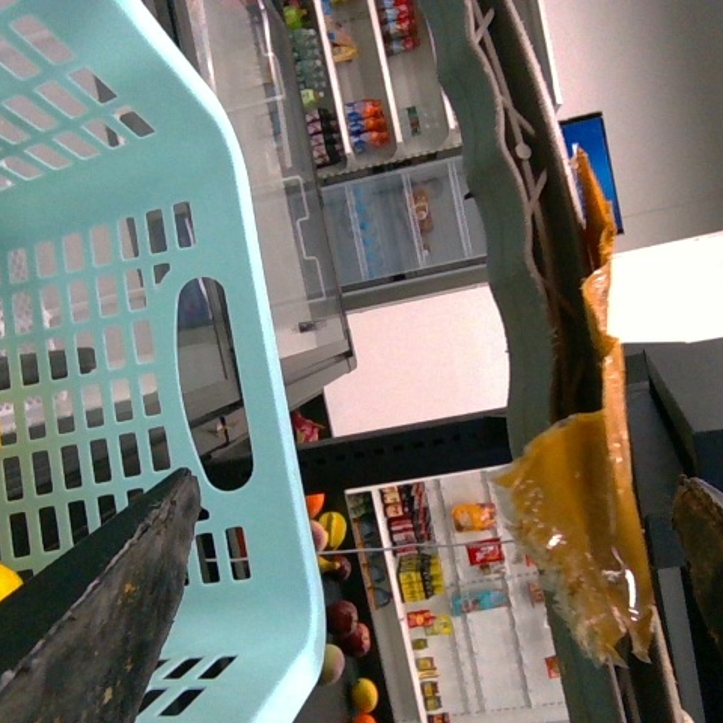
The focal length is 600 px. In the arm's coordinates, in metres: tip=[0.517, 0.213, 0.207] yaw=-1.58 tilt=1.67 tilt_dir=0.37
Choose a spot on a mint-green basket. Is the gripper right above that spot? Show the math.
Mint-green basket: pixel (98, 302)
Where the gripper would land: (435, 493)
Gap right in the image ≈ -0.062 m
Gap up in the image ≈ 0.215 m
Image right, in the arm's axes = (cos(yaw), sin(yaw)) = (cos(-1.58), sin(-1.58)) = (-0.009, -1.000)
Image up, in the arm's axes = (-sin(yaw), cos(yaw)) = (1.000, -0.009)
Move = gap right * image right + gap up * image up = -0.062 * (-0.009, -1.000) + 0.215 * (1.000, -0.009) = (0.216, 0.060) m
Goal = tip + move = (0.517, 0.213) + (0.216, 0.060) = (0.733, 0.273) m
Distance to move = sqrt(0.216^2 + 0.060^2) = 0.224 m
Lined up (within 0.02 m)? 0.224 >= 0.02, so no
